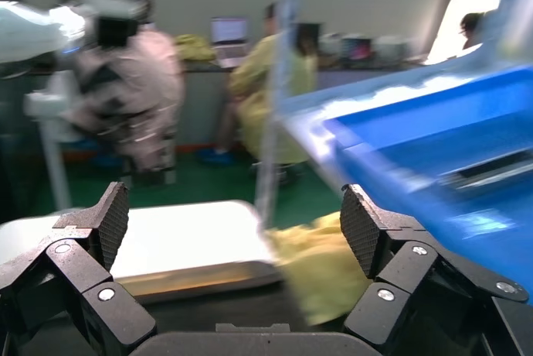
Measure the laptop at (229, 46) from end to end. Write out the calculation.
Physical span ≈ 38.5 cm
Edge pixels: (229, 18), (229, 67)
Span in the image = 67 − 18 = 49 px
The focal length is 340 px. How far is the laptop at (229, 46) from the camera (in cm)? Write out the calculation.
Depth = focal length × physical span ÷ span in the image = 340 × 38.5 ÷ 49 = 267.1 cm
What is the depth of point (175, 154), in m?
2.837
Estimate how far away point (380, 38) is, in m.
3.062
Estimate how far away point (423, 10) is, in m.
3.009
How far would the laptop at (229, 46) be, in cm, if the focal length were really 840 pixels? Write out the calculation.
Depth = focal length × physical span ÷ span in the image = 840 × 38.5 ÷ 49 = 660.0 cm
